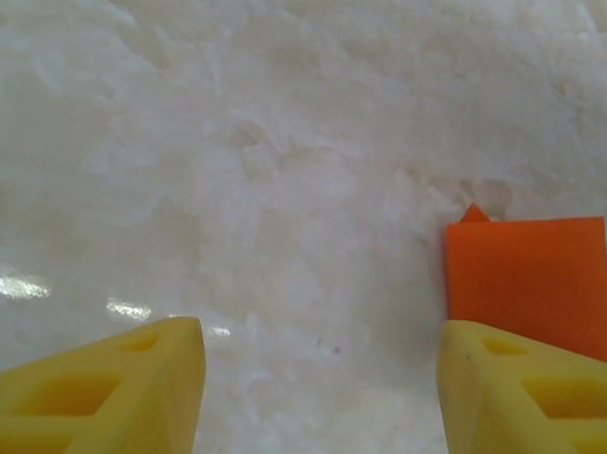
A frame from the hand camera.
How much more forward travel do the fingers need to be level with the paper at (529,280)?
12 centimetres
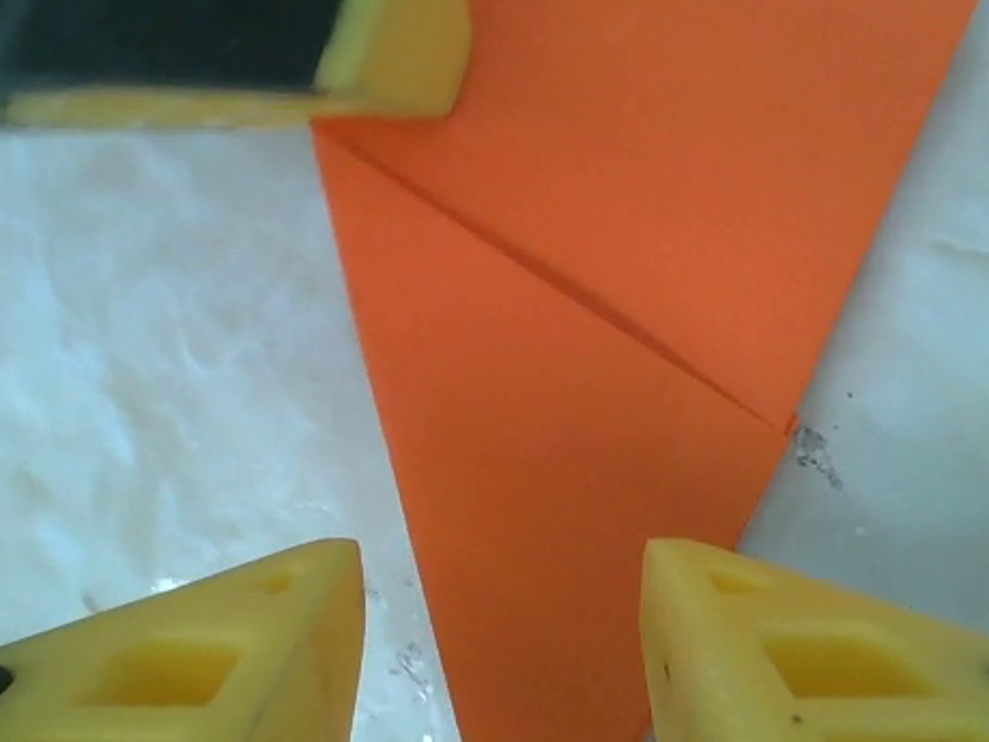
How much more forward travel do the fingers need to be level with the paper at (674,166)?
7 centimetres
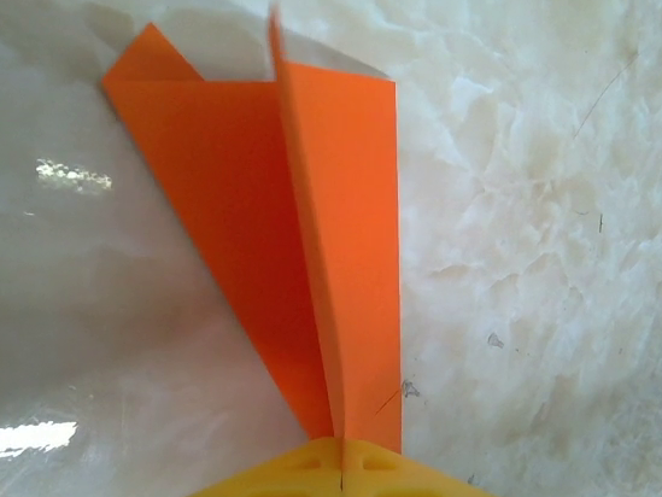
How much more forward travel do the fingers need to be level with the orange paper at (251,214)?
5 centimetres
